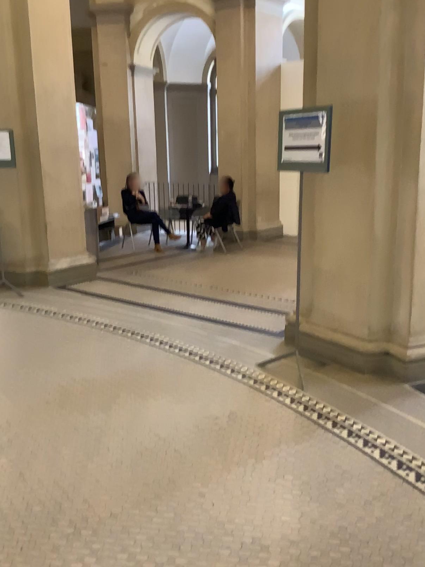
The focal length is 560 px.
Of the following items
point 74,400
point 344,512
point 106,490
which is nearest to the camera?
point 344,512

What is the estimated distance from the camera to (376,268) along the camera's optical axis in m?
3.91

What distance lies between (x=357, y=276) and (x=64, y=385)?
2.18m

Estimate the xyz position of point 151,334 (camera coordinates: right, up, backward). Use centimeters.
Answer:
(-52, -44, -483)

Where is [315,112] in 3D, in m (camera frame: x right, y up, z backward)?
(0.66, 1.09, -3.55)

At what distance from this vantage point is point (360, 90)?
3.73 meters

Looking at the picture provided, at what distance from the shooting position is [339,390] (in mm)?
3679

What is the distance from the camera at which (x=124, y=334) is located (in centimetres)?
485

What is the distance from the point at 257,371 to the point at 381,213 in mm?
1406

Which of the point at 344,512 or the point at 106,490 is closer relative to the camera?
the point at 344,512

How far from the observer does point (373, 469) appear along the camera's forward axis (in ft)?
9.05

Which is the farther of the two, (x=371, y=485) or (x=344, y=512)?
(x=371, y=485)

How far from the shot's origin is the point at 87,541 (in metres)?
2.30

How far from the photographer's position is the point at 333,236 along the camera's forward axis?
416cm

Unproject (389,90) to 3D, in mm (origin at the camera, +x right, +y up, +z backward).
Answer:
(1159, 1260, -3641)

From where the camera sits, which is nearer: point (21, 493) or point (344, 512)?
point (344, 512)

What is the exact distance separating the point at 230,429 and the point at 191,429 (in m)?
0.22

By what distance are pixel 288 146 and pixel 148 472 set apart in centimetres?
210

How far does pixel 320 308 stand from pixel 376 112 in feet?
4.98

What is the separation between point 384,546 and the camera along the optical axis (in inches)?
87.9

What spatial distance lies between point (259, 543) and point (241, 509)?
0.76ft

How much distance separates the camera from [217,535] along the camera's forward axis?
2317mm

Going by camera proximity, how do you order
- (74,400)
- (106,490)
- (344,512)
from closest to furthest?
1. (344,512)
2. (106,490)
3. (74,400)
